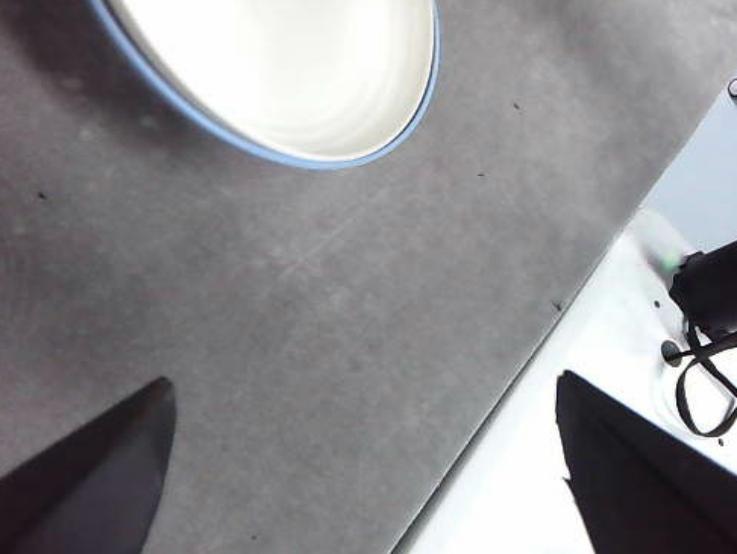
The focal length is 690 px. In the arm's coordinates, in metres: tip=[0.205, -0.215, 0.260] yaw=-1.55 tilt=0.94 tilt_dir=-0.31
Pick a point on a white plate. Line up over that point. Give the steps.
White plate: at (273, 8)
Where the gripper would land: (159, 530)
Gap right in the picture ≈ 0.007 m
Gap up in the picture ≈ 0.235 m
Picture right, in the arm's axes = (cos(yaw), sin(yaw)) = (cos(-1.55), sin(-1.55)) = (0.021, -1.000)
Picture up, in the arm's axes = (-sin(yaw), cos(yaw)) = (1.000, 0.021)
Move = gap right × picture right + gap up × picture up = 0.007 × (0.021, -1.000) + 0.235 × (1.000, 0.021) = (0.235, -0.002) m
New position = tip + move = (0.205, -0.215) + (0.235, -0.002) = (0.440, -0.217) m
Length of the move = √(0.235² + (-0.002)²) = 0.235 m
Already lined up (within 0.02 m)? 0.235 ≥ 0.02, so no
